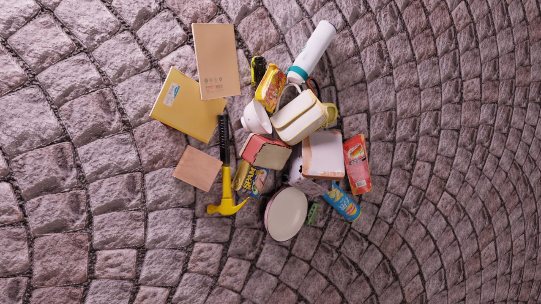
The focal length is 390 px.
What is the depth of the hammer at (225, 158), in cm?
114.5
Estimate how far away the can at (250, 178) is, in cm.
120.9
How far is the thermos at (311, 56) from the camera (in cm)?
125.4
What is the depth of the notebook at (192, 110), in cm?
107.8
